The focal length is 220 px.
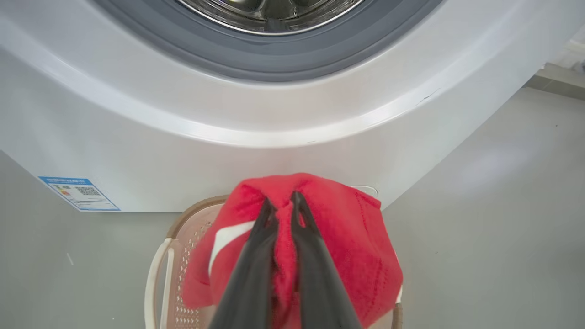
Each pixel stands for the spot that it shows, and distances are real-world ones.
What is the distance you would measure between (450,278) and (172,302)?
0.538 metres

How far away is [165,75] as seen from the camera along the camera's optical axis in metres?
0.219

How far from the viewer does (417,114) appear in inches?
10.55

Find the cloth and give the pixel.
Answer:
[347, 237]

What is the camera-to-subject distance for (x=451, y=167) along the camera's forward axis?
2.251 feet

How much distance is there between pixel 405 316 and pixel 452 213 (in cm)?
31.6

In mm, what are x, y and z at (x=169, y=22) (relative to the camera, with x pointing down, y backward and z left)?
(-156, -215, 125)

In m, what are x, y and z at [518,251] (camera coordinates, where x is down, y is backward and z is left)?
(0.190, -0.551, -0.577)

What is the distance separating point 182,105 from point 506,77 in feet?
1.182

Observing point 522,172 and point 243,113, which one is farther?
point 522,172

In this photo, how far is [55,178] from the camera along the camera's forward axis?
301mm

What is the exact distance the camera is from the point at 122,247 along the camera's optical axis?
0.403 m

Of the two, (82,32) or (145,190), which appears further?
(145,190)

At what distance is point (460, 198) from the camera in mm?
620

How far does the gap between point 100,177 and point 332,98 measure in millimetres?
340

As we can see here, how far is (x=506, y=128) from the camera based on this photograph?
883 millimetres

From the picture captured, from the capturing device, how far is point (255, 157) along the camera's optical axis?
12.14 inches

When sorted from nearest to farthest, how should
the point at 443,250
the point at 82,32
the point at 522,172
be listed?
the point at 82,32 → the point at 443,250 → the point at 522,172
